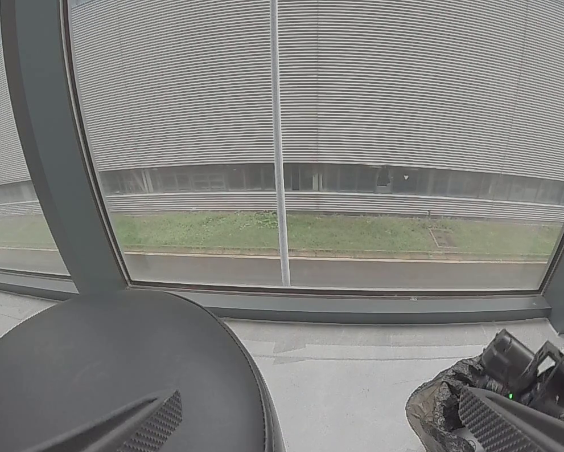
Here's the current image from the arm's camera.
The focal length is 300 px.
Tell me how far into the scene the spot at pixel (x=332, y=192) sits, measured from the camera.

About 73.3 cm.

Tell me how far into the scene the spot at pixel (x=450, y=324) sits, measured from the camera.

About 74.4 cm.

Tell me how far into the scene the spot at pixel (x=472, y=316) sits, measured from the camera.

About 72.5 cm.

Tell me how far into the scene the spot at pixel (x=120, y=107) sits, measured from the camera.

About 69.2 cm.

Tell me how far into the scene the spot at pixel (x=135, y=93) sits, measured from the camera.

About 67.3 cm.

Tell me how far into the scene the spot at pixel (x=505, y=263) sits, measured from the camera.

About 74.4 cm.

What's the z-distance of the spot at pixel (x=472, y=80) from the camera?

About 55.4 cm.

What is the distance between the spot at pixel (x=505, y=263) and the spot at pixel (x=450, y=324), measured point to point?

About 26.0 cm.

